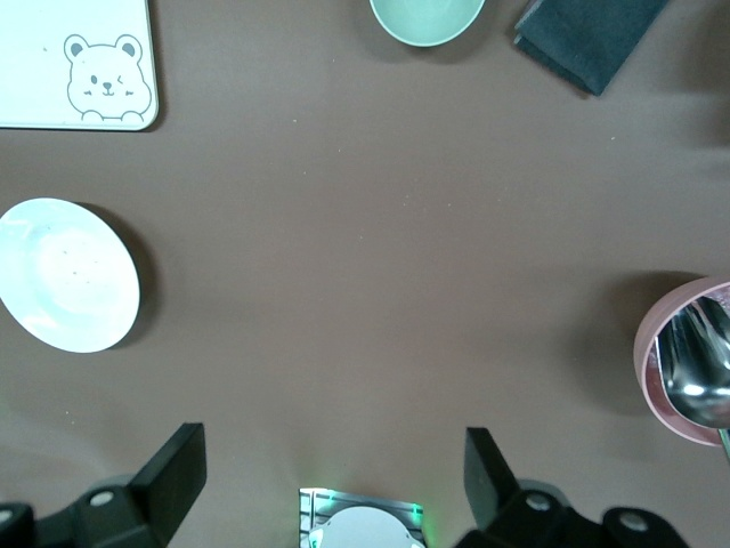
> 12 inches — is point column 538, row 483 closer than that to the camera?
no
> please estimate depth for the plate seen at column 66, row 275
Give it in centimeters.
64.3 centimeters
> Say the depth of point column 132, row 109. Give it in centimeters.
55.9 centimeters
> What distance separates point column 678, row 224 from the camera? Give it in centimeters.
51.5 centimeters
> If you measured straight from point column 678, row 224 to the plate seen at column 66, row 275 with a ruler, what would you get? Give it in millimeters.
820 millimeters
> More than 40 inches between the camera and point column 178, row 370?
no
